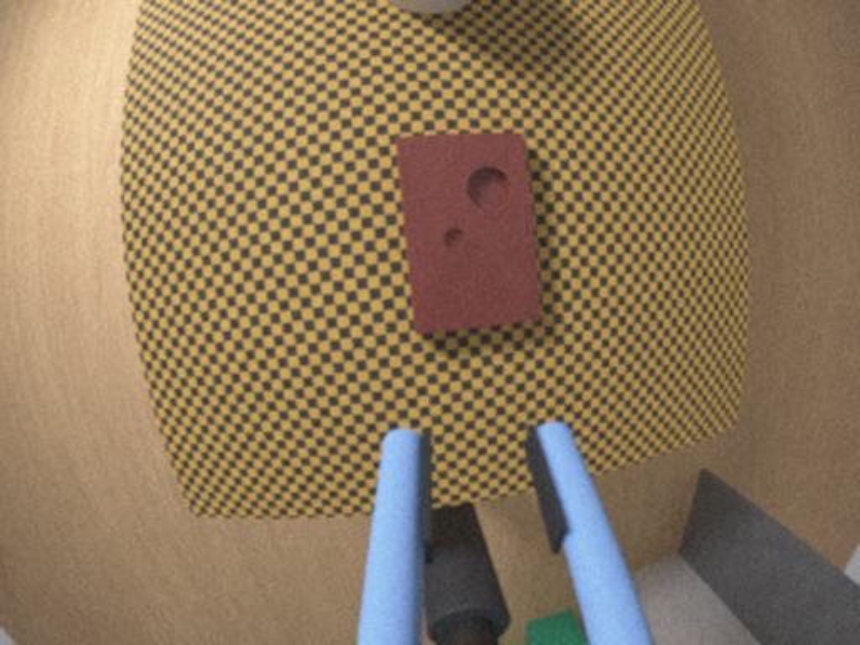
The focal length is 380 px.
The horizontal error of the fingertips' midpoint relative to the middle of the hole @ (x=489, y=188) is 4.4 inches.
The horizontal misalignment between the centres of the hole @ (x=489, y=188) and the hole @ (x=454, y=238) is 1.7 inches.
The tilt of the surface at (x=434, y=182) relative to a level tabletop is 0°.
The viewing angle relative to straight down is 11°.
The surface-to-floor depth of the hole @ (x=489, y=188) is 0.2 inches.
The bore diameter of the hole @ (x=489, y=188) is 1.2 inches.
